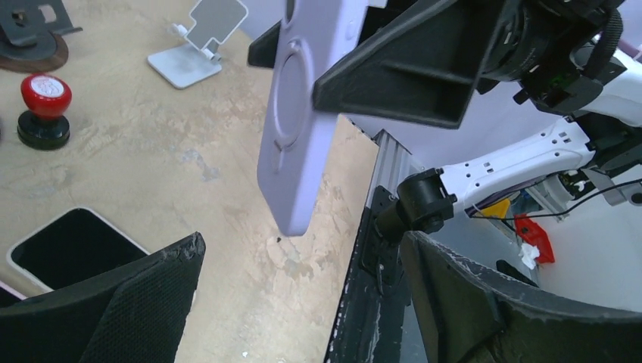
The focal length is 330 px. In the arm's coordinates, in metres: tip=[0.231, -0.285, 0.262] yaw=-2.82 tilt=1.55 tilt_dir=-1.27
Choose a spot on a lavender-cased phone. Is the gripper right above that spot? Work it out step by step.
Lavender-cased phone: pixel (322, 24)
Spot straight below the gripper: (168, 354)
Offset right in the image: about -0.032 m (measured parallel to the ground, though from here the point appears right of the landing spot)
Offset up in the image: about 0.070 m
Image right, in the arm's axes = (cos(yaw), sin(yaw)) = (cos(-2.82), sin(-2.82)) = (-0.949, -0.316)
Image up, in the arm's axes = (-sin(yaw), cos(yaw)) = (0.316, -0.949)
Move = offset right * image right + offset up * image up = -0.032 * (-0.949, -0.316) + 0.070 * (0.316, -0.949) = (0.052, -0.056) m
Goal = tip + move = (0.231, -0.285) + (0.052, -0.056) = (0.283, -0.341) m
Length of the move = sqrt(0.052^2 + (-0.056)^2) = 0.076 m
Lined up (within 0.02 m)? 0.076 >= 0.02, so no
